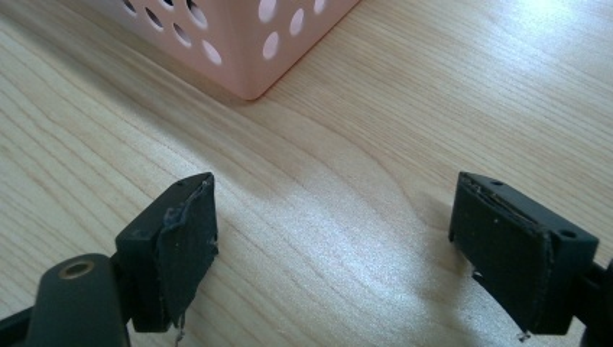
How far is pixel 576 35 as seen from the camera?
5.61 inches

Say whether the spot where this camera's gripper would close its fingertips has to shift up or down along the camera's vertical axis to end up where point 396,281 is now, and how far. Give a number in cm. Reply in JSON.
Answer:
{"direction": "down", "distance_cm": 2.7}

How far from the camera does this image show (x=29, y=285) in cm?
9.8

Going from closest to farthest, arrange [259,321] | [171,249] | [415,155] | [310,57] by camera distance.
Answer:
[171,249]
[259,321]
[415,155]
[310,57]

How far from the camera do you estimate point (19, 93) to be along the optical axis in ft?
0.434

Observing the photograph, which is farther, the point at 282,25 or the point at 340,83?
the point at 340,83

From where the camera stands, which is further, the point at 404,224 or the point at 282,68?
the point at 282,68

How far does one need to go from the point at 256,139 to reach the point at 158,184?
3.9 cm

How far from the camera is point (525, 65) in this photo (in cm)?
13.5

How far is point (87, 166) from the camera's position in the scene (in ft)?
0.382

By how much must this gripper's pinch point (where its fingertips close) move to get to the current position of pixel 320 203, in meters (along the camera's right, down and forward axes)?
(-0.004, 0.004, -0.003)

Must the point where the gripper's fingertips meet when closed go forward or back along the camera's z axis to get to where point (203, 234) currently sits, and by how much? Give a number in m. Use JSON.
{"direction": "back", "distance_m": 0.032}

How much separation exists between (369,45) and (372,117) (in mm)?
40

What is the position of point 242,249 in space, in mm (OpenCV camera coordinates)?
(-21, 25, 103)

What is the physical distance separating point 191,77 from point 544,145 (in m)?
0.144

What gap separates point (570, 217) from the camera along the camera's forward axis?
0.349ft

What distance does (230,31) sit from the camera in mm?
94

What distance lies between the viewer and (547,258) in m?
0.059

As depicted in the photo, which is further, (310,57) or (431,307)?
(310,57)

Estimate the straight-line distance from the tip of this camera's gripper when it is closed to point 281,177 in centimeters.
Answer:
1.9

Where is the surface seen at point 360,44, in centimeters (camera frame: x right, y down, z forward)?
(2.5, -5.8, 14.2)

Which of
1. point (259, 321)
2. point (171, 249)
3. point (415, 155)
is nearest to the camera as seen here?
point (171, 249)

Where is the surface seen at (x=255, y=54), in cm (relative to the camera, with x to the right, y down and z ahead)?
(-1.7, -4.0, 10.5)

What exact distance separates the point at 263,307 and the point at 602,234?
11.3cm

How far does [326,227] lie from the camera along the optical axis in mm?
105

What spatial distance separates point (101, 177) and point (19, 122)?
47 mm

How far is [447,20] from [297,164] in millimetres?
103
